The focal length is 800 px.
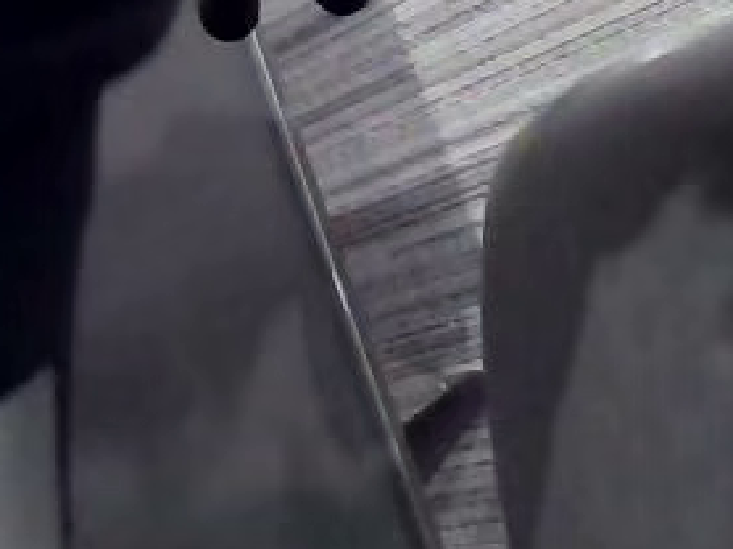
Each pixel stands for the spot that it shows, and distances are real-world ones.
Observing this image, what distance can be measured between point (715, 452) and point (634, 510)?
0.93 inches

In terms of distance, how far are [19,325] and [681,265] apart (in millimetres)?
155

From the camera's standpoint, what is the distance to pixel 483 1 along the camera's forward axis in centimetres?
61.8

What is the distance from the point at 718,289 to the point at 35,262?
15.4 cm

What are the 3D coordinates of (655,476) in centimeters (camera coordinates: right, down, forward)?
(6.1, 4.3, 19.2)

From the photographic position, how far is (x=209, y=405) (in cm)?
32.3

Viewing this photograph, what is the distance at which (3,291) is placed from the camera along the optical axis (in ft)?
0.215

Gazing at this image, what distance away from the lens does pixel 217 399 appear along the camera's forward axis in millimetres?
329

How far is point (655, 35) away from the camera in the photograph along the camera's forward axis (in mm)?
576

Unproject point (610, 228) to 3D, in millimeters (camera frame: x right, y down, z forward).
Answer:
(56, -12, 198)

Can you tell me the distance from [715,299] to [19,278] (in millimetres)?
156

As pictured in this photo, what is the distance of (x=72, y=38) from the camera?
5.7 cm

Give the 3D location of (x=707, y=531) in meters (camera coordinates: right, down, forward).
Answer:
(0.069, 0.052, 0.186)

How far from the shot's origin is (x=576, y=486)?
20.7 cm

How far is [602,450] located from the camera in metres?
0.201

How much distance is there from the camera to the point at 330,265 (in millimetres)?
423

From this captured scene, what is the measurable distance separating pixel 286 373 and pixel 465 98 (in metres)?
0.342
